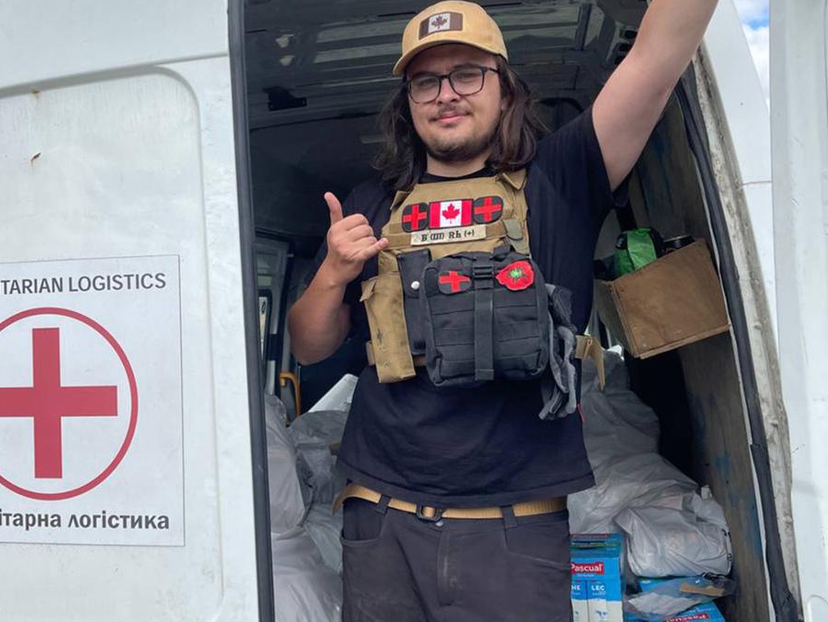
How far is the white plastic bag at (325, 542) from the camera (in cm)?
232.8
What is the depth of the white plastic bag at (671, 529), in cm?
212.3
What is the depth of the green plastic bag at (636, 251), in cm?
203.5
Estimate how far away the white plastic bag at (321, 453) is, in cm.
276.4
